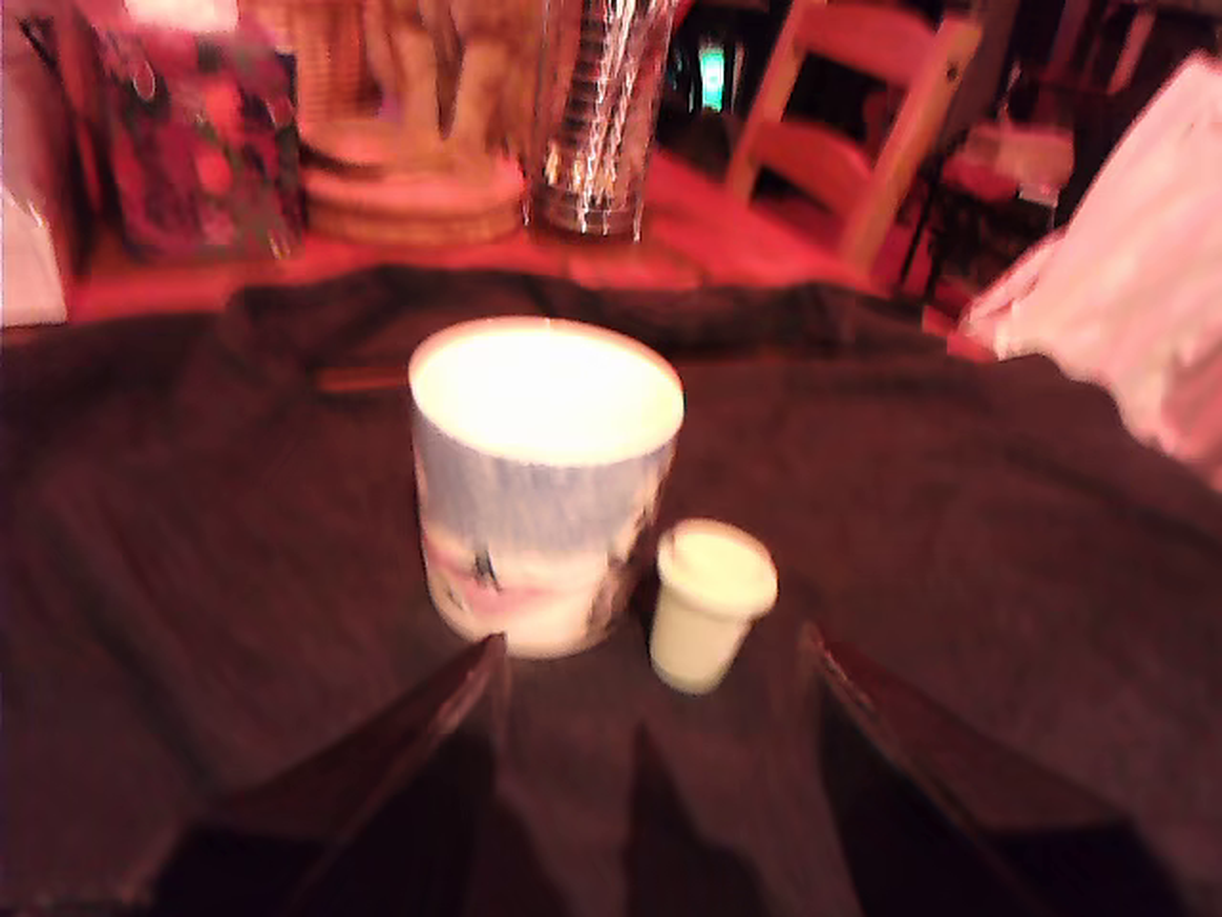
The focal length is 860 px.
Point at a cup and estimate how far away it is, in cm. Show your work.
Pixel: (718, 574)
Edges: (708, 690), (720, 524)
Size in the image = √((720 − 708)² + (690 − 524)²) = 166 px
Real size ≈ 5.1 cm
Depth = focal length × real size ÷ size in the image = 860 × 5.1 ÷ 166 = 26.4 cm
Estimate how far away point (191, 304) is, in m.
0.452
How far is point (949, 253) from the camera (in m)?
2.216
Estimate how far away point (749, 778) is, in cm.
24.0
